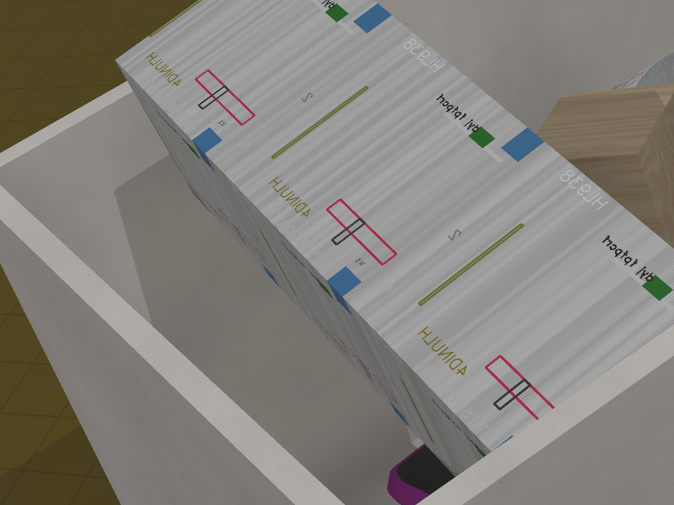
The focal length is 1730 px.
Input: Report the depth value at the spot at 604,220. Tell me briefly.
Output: Around 46.1 centimeters.
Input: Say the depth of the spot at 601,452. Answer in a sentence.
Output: I'd say 42.5 centimeters.
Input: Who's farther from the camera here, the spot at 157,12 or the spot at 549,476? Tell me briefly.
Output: Farther: the spot at 157,12
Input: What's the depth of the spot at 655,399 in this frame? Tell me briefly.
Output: Depth: 42.8 centimeters.
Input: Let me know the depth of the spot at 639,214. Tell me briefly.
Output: Roughly 55.2 centimeters from the viewpoint.
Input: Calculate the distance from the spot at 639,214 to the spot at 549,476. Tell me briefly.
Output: About 15.6 centimeters, straight-line.
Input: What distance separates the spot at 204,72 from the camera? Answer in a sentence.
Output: Its depth is about 53.9 centimeters.
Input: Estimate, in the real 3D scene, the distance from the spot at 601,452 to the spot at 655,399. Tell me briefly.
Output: Approximately 1.9 centimeters.
